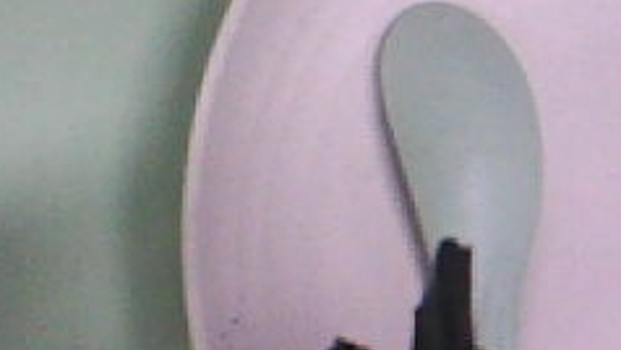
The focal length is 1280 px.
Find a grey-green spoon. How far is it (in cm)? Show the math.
Location: (460, 108)
Edge pixels: (430, 4), (519, 315)
Size in the image = sqrt((519 - 430)^2 + (315 - 4)^2) = 323 px
Actual size ≈ 7.1 cm
Depth = focal length * actual size / size in the image = 1280 * 7.1 / 323 = 28.1 cm
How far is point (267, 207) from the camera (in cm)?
25.6
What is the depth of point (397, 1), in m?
0.282
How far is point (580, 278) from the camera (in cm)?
28.9
